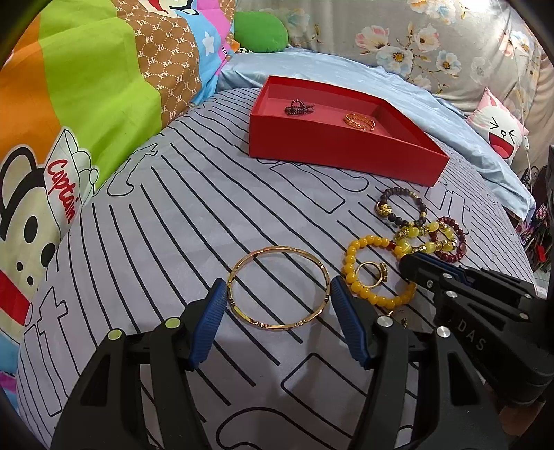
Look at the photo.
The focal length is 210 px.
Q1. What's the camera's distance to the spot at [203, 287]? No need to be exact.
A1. 0.12 meters

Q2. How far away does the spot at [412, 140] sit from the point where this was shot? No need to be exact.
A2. 0.26 meters

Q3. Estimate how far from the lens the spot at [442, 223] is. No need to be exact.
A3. 0.18 meters

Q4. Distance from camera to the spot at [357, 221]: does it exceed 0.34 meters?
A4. No

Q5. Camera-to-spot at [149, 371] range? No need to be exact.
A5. 0.08 meters

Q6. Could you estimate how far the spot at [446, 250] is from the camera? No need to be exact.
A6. 0.16 meters

